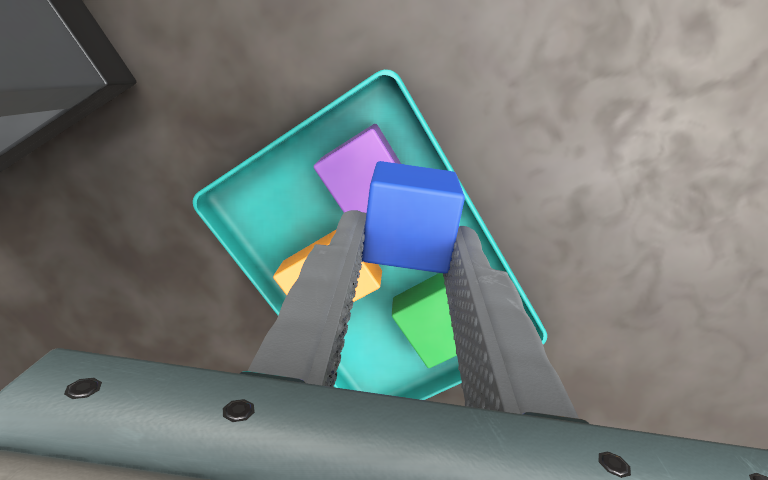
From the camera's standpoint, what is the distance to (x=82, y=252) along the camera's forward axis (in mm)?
343

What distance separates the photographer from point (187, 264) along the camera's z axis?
342 millimetres

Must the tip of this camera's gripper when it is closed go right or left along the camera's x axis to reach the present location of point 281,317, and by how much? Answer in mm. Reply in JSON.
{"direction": "left", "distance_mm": 36}

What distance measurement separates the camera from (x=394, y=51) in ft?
0.922

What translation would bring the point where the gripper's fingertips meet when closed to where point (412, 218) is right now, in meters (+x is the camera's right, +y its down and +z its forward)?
(0.001, -0.010, -0.026)

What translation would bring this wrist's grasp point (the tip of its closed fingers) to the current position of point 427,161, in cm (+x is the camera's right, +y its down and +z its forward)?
(1.9, -5.4, 9.3)

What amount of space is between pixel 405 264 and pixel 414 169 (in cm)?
4.4

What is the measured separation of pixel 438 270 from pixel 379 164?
0.180ft

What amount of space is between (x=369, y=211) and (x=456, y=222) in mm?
35

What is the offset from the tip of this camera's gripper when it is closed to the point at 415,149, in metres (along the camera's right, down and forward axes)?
(0.011, -0.061, 0.091)

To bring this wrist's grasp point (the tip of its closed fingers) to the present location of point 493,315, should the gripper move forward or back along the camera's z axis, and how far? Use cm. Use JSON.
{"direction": "back", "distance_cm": 7.9}

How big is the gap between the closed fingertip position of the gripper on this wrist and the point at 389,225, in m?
0.027

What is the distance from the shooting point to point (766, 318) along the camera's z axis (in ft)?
1.091

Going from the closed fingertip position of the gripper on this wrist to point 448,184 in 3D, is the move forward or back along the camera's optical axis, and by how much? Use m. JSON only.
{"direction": "back", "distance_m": 0.020}

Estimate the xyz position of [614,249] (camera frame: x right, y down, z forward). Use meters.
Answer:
(0.163, 0.007, 0.320)

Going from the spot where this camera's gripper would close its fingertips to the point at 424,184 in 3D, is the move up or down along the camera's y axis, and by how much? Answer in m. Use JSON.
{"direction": "up", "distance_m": 0.024}

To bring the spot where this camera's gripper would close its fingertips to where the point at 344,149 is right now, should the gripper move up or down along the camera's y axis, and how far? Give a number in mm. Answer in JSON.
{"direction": "up", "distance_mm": 56}

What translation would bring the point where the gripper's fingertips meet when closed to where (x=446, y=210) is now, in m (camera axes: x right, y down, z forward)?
(0.015, -0.013, -0.028)

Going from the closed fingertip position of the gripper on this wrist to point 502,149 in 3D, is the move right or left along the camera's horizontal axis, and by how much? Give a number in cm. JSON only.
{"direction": "right", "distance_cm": 6.8}

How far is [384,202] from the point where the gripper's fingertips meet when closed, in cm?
3.4
